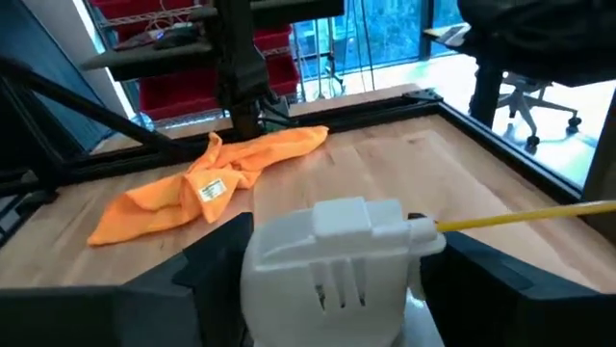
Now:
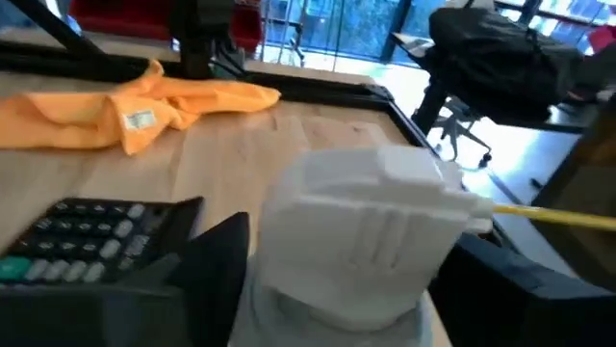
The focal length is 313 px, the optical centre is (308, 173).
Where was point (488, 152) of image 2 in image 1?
[574, 116]
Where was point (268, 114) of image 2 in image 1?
[321, 151]
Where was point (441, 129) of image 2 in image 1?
[508, 107]
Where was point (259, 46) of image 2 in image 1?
[298, 85]
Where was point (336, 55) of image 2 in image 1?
[372, 69]
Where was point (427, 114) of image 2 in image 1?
[485, 99]
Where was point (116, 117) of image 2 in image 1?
[194, 192]
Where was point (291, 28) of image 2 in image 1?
[323, 58]
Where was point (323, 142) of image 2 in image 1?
[381, 163]
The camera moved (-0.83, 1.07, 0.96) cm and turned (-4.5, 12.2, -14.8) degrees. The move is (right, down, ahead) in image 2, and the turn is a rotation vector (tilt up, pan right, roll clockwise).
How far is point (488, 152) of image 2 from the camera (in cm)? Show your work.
Match in image 1: (574, 116)
Lens distortion: small
Without the rotation = (574, 116) rotated by (4.5, -12.2, 14.8) degrees = (485, 154)
Disparity in x = 485 - 488 = -3 px, too small to triangulate
Estimated depth ≈ 239.2 cm
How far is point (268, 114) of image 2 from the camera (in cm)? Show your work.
Match in image 1: (321, 151)
Lens distortion: small
Without the rotation = (321, 151) rotated by (4.5, -12.2, 14.8) degrees = (263, 121)
Disparity in y = 121 - 114 = 7 px, too small to triangulate
Estimated depth ≈ 51.8 cm
